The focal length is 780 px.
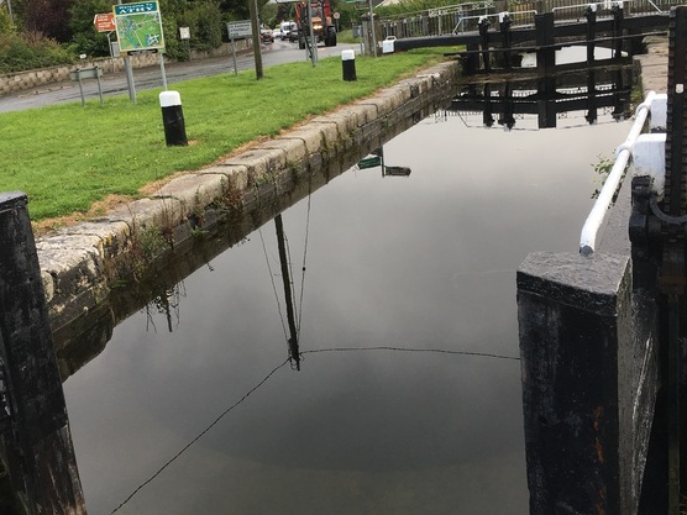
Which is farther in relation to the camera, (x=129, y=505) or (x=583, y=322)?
(x=129, y=505)

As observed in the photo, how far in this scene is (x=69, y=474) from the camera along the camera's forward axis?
10.0ft

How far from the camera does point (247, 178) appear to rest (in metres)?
7.64

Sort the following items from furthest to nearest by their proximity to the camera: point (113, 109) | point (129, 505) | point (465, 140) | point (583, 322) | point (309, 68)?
point (309, 68)
point (113, 109)
point (465, 140)
point (129, 505)
point (583, 322)

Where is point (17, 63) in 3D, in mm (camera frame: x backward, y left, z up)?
(-24975, 10747, 6401)

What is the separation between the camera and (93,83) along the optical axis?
23443 millimetres

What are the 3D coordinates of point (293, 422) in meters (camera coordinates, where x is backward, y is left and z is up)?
(-3.91, 0.25, -0.83)

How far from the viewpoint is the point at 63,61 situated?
26638 millimetres

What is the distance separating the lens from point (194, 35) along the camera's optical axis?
1278 inches

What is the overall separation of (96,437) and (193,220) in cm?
312

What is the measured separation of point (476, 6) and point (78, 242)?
72.3ft

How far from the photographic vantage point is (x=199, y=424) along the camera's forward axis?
396 centimetres

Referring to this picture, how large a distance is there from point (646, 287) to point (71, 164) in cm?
699

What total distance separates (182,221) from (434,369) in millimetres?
3079

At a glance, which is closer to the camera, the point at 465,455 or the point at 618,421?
the point at 618,421

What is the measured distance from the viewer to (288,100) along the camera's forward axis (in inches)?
484

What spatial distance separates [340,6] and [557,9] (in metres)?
33.6

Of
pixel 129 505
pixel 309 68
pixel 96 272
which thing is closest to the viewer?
pixel 129 505

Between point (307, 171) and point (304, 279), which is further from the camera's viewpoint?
point (307, 171)

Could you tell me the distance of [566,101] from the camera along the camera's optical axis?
14.0 meters

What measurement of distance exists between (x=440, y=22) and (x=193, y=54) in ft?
40.4

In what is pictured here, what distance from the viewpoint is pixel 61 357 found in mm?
4852

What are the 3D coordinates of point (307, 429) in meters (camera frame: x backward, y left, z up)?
(-3.84, 0.18, -0.84)
